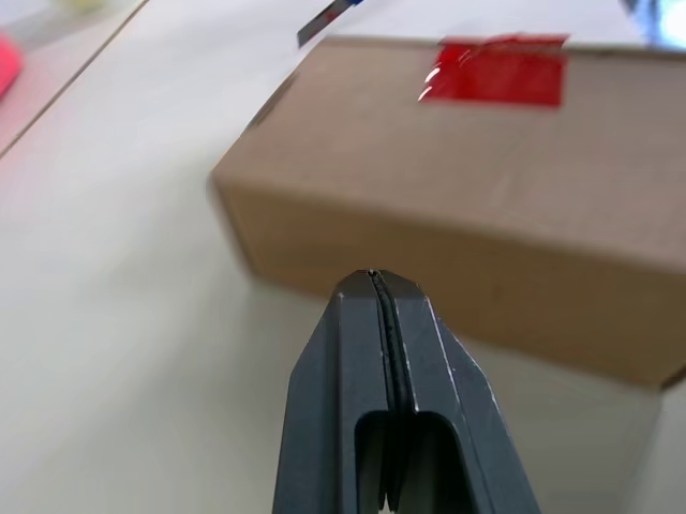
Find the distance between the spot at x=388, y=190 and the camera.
The camera is separated from the spot at x=388, y=190 by 11.6 cm.
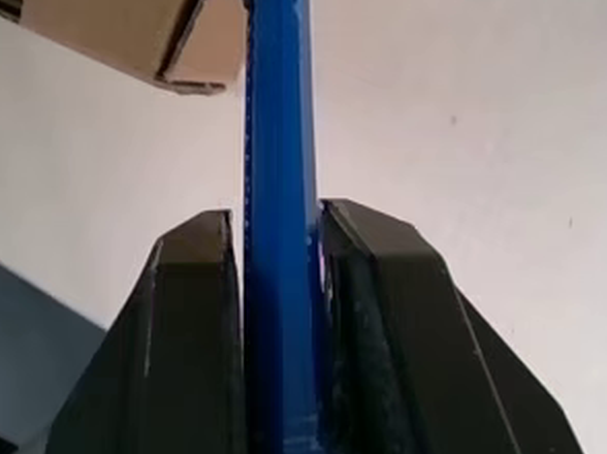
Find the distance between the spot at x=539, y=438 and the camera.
The camera is separated from the spot at x=539, y=438 by 6.5 cm.
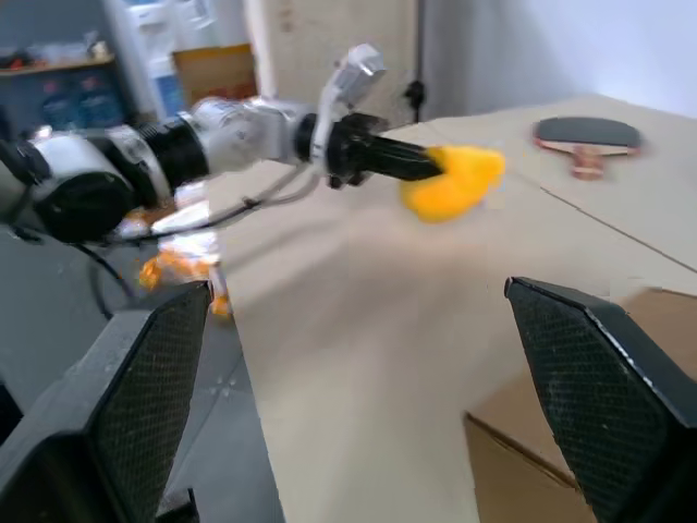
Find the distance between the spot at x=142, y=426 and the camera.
The camera is separated from the spot at x=142, y=426 by 6.6 cm.
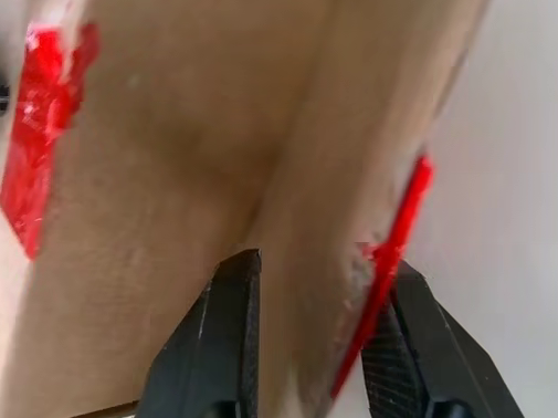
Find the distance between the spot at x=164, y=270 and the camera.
The camera is separated from the spot at x=164, y=270 by 9.7 cm.
